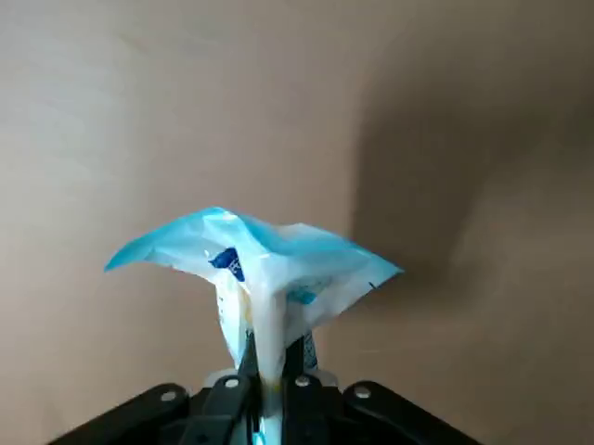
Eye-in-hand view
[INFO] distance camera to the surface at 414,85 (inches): 6.8
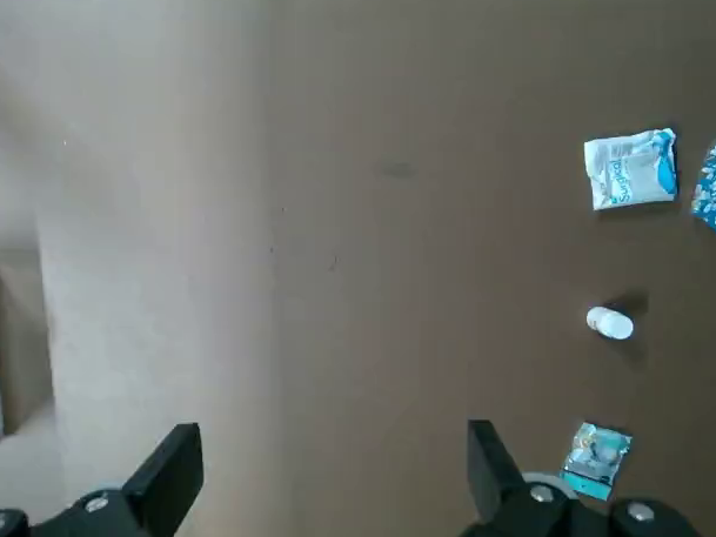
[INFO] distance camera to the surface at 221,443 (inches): 25.0
